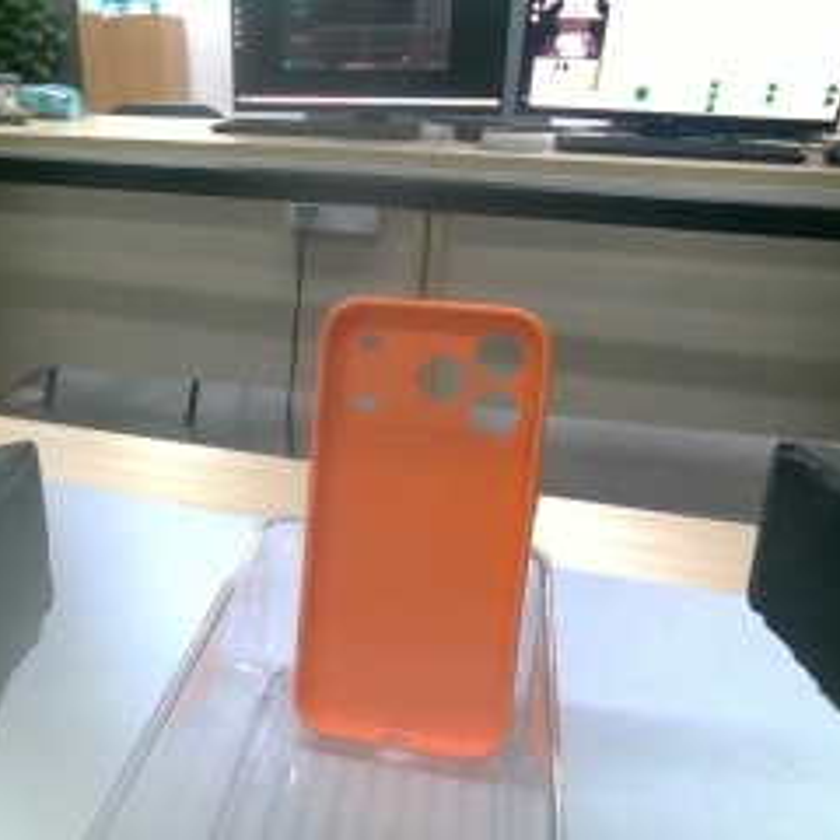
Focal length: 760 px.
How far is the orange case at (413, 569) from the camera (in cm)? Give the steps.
Physical size ~ 15.3 cm
Edges: (397, 744), (440, 301)
Size in the image = sqrt((440 - 397)**2 + (744 - 301)**2) = 445 px
Depth = focal length * physical size / size in the image = 760 * 15.3 / 445 = 26.1 cm
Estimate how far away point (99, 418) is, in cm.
205.3
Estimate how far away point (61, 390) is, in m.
2.199
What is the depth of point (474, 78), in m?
1.592
